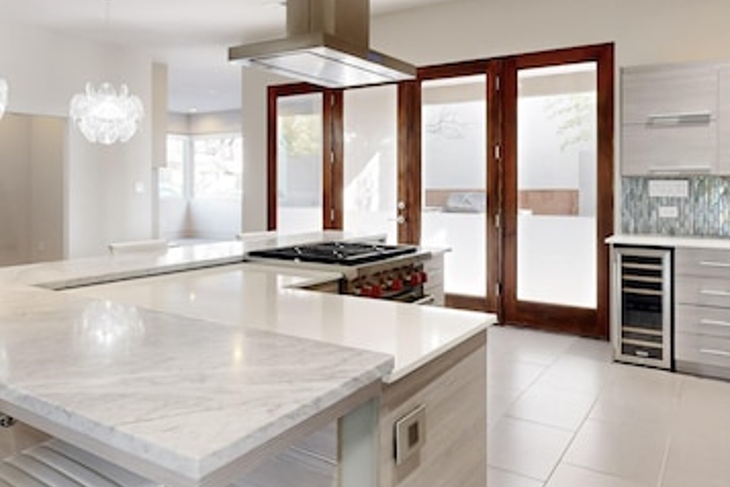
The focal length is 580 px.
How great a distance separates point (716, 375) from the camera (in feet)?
12.8

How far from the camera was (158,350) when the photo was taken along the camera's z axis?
1.23 metres

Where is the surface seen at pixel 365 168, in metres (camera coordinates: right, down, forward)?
(0.00, -0.80, 5.96)

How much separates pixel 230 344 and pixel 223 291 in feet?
2.82

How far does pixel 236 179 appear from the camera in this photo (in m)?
12.8

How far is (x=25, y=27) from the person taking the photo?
6.01 meters

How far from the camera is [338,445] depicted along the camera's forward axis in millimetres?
1255

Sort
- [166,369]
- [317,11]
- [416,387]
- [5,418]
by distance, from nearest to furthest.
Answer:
1. [166,369]
2. [416,387]
3. [5,418]
4. [317,11]

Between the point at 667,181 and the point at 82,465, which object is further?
the point at 667,181

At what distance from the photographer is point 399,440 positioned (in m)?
1.28

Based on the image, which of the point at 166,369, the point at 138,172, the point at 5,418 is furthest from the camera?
the point at 138,172

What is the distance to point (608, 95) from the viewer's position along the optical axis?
178 inches

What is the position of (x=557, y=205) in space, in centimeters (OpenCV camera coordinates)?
(163, -34, 490)

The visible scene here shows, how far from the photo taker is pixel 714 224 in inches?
168

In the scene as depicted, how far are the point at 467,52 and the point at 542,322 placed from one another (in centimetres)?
250

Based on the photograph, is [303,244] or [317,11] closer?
[317,11]

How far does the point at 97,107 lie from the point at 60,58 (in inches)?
77.4

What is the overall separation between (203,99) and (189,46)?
4.20 m

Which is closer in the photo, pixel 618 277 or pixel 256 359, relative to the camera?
pixel 256 359

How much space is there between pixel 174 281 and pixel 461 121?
143 inches

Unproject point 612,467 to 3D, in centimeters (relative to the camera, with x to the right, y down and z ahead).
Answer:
(113, 100, 276)

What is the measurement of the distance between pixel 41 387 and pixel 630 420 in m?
3.08

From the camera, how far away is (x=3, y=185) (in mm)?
8201
